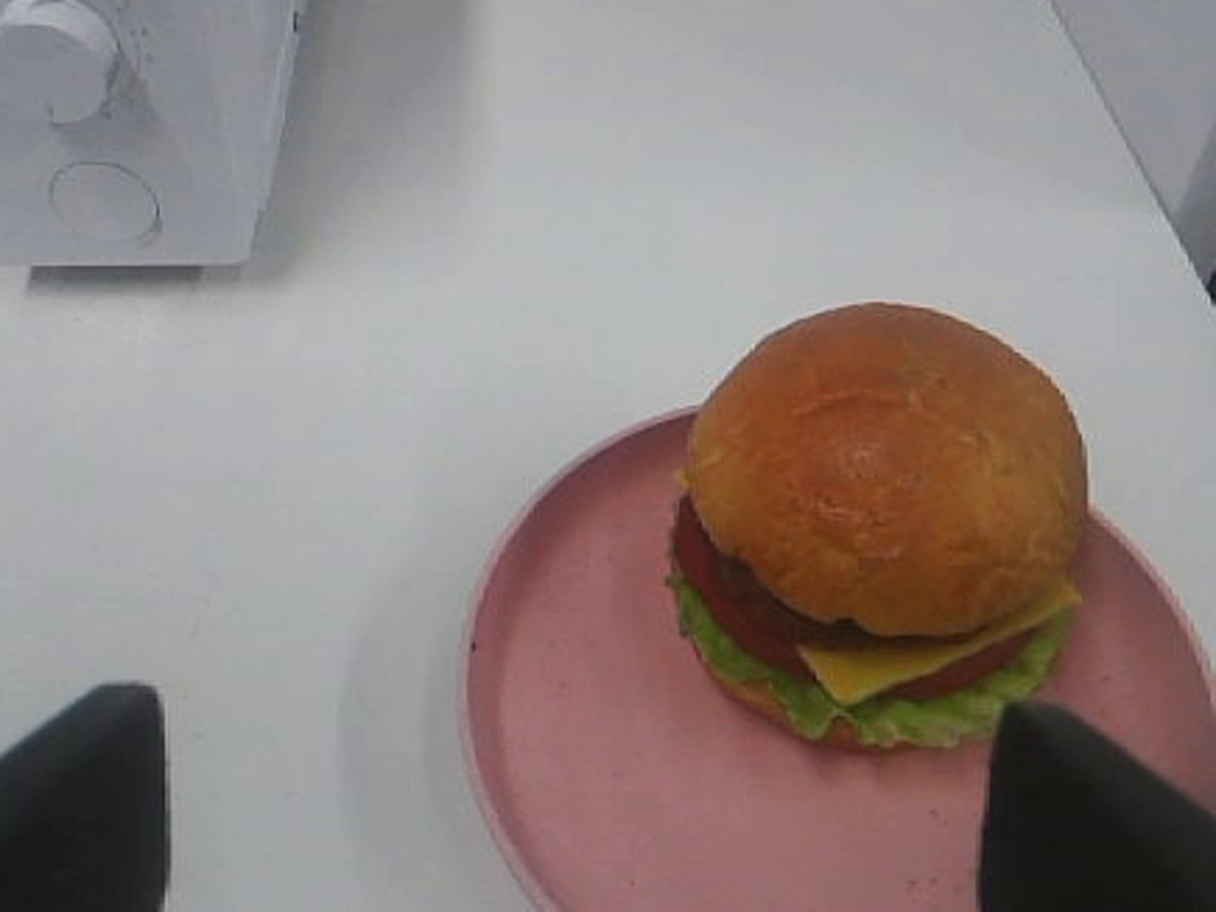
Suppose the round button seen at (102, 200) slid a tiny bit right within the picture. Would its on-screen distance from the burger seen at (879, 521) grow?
no
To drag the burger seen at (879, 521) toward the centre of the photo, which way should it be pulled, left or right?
left
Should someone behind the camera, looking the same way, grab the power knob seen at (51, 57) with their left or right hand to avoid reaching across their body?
left
